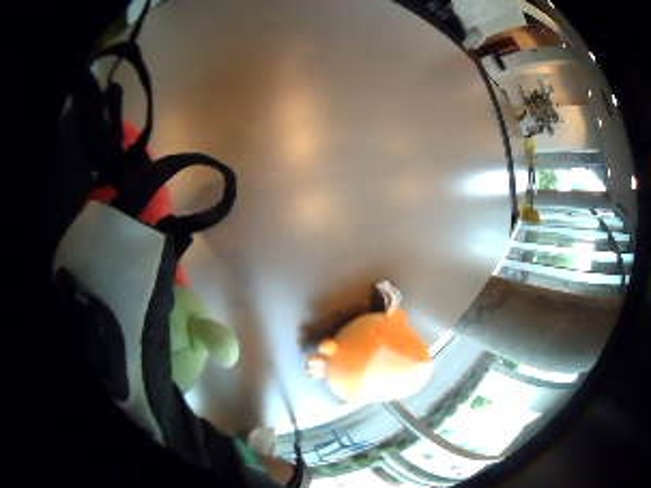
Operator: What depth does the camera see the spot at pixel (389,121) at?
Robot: 130 millimetres
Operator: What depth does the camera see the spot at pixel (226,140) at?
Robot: 94 millimetres
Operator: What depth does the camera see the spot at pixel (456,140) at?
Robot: 173 millimetres
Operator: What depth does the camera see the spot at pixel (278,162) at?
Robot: 112 millimetres
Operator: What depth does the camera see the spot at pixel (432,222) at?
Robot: 195 millimetres
